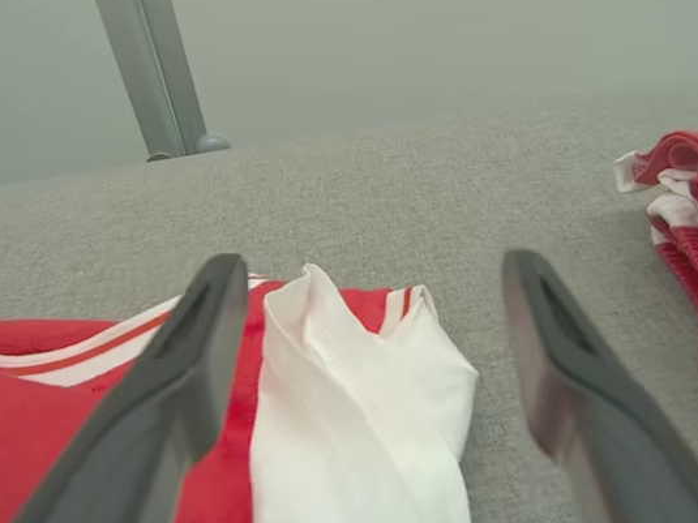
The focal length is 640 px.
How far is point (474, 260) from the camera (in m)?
0.288
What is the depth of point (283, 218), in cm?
33.5
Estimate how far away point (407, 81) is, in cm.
72.7
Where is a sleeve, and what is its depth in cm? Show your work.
Pixel: (367, 393)
Edge pixels: (252, 478), (462, 483)
Apparent span = sqrt((462 - 252)**2 + (483 - 478)**2) = 210 px
True span ~ 5.6 cm
Distance = focal length * true span / apparent span = 640 * 5.6 / 210 = 17.1 cm
